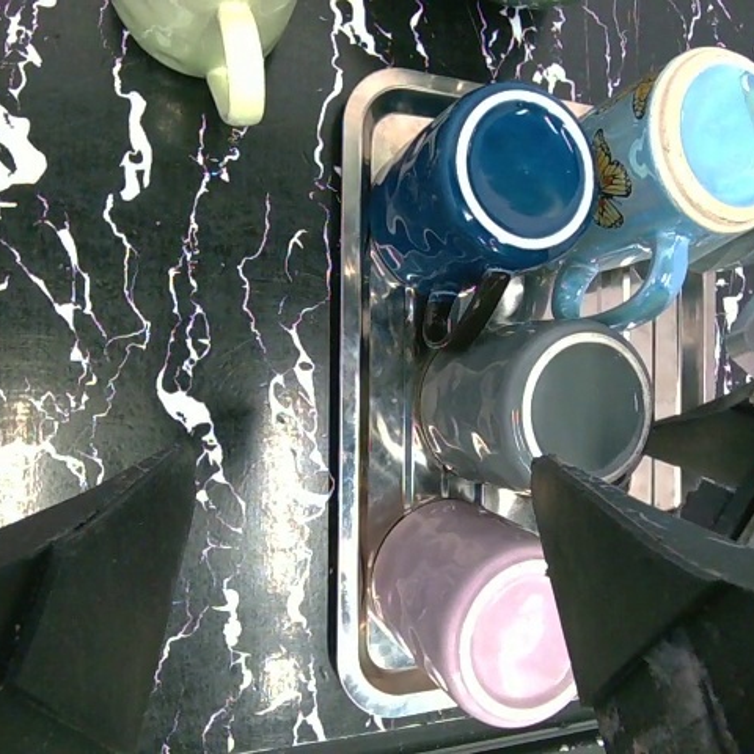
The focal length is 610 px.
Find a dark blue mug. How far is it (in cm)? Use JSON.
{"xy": [486, 197], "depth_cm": 26.1}
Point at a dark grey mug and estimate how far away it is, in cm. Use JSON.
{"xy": [538, 388], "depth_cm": 26.6}
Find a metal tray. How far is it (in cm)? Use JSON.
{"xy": [388, 475], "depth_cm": 33.5}
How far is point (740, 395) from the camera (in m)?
0.260
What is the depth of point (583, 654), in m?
0.115
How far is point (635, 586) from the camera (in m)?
0.093
